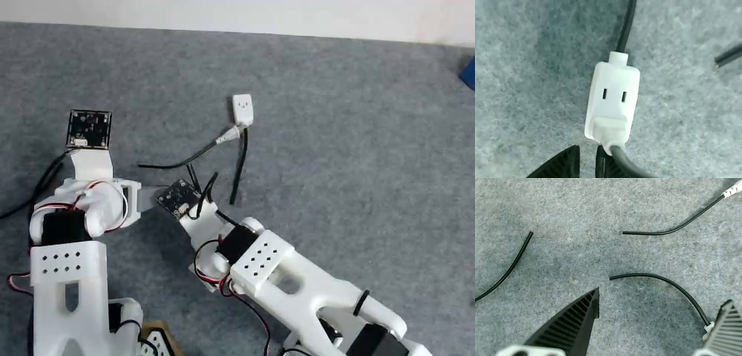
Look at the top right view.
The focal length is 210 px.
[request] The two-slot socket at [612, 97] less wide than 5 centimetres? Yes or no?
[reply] yes
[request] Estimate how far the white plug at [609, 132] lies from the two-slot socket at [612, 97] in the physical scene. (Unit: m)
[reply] 0.024 metres
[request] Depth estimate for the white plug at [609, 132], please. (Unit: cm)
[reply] 11.5 centimetres
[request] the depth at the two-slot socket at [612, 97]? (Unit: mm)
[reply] 128 millimetres
